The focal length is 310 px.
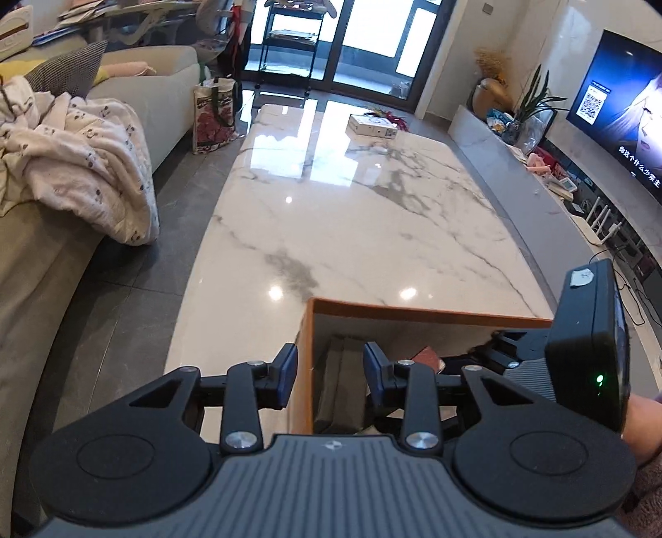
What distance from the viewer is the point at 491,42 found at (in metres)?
1.737

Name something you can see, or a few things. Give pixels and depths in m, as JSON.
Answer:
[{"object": "marble bench", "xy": [351, 215], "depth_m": 0.492}, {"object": "white carton", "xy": [372, 125], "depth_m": 0.733}]

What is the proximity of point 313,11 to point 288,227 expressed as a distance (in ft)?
7.033

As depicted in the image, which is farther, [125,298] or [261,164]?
[125,298]

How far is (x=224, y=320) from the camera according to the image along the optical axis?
0.315 m

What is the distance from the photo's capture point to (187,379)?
0.082 meters

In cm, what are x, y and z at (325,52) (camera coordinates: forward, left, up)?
(209.6, 6.3, 183.8)

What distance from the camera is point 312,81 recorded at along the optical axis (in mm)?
2231

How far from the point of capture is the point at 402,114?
7.871 feet

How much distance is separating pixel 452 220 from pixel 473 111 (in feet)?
6.579

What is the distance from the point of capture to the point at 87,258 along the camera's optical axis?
0.575 metres

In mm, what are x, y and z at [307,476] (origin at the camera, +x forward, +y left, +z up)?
(49, 5, -38)

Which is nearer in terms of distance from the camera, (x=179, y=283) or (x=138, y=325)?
(x=138, y=325)

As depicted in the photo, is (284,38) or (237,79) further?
(284,38)

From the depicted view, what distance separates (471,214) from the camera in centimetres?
60.1

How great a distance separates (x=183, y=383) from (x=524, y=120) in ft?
7.301

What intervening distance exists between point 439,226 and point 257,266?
1.106 feet

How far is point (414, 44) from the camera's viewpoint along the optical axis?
6.846ft
